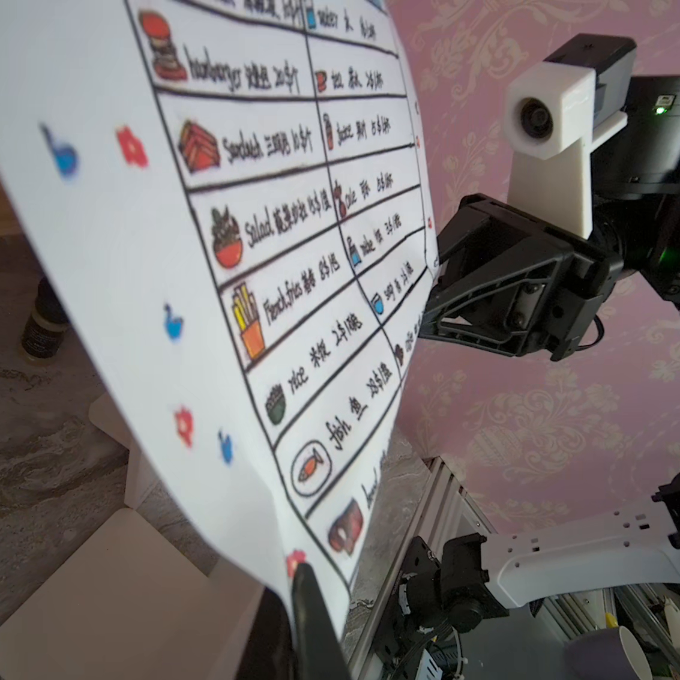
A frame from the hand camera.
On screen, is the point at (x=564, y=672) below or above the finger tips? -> Below.
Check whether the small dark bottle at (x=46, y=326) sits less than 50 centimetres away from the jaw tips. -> Yes.
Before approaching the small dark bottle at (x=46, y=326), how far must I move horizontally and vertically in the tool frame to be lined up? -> 23.8 centimetres left, 6.6 centimetres down.
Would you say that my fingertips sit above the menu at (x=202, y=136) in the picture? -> No.
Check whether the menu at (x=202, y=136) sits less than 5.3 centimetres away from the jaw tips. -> No.
